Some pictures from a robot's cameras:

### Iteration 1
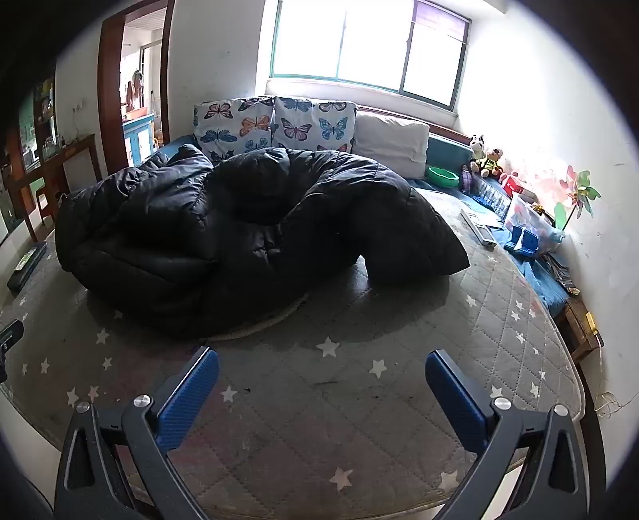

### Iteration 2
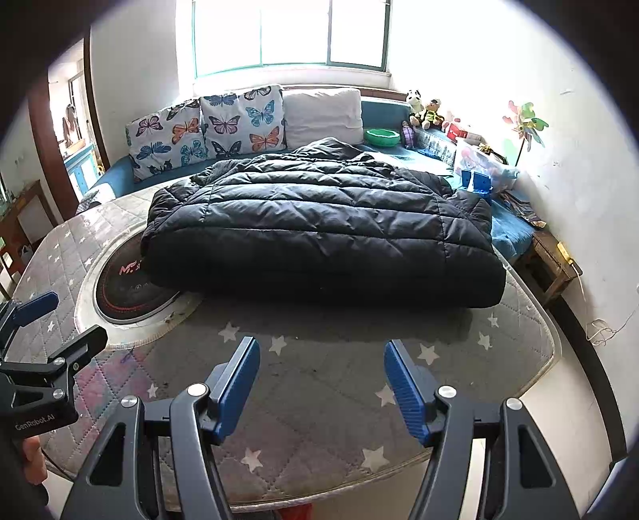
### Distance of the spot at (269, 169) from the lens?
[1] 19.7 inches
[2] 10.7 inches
[2]

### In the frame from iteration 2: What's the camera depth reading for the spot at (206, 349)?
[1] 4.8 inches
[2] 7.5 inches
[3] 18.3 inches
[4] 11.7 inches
[2]

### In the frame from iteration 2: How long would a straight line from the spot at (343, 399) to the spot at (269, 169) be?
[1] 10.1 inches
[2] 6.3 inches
[1]

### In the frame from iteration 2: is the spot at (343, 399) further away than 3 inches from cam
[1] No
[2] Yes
[2]

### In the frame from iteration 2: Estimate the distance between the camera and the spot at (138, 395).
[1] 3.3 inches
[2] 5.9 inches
[2]

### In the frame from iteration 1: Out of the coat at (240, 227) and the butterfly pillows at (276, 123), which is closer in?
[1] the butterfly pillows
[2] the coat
[2]

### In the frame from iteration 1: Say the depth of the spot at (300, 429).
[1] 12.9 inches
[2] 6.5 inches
[2]

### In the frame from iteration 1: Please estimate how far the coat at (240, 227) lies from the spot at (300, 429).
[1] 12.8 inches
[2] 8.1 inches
[2]

